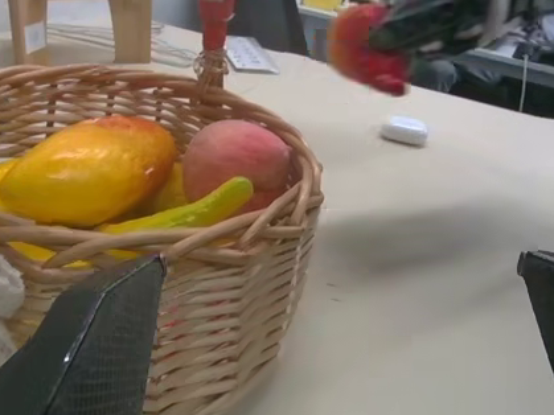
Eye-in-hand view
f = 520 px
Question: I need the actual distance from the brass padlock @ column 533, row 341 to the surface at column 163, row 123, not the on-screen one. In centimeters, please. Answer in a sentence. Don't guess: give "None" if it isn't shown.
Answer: None

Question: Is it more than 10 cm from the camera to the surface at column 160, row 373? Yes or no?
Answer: yes

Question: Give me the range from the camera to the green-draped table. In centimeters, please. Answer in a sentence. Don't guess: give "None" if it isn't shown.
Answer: None

